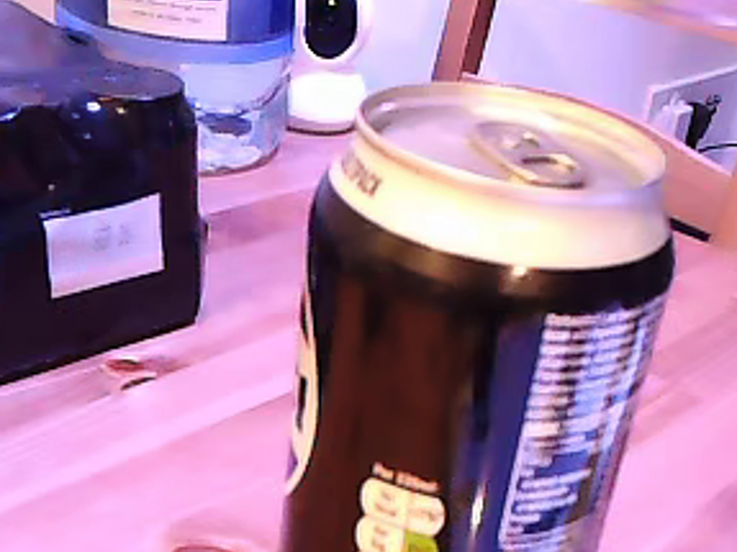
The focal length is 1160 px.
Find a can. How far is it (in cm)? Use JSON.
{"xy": [489, 224], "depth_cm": 17.6}
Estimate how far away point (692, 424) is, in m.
0.590
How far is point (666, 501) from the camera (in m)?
0.527
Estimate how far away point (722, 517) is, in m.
0.524
